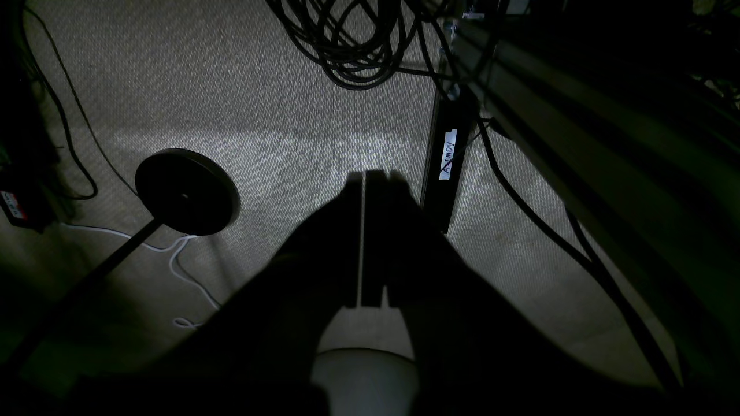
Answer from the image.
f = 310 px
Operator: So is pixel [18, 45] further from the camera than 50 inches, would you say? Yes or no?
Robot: no
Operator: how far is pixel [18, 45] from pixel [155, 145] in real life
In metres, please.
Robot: 0.361 metres
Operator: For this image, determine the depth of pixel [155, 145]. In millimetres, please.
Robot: 887 millimetres
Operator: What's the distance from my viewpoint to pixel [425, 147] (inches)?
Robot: 33.1 inches
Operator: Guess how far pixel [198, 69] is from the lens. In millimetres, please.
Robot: 761 millimetres
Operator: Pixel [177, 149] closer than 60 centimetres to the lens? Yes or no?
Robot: no
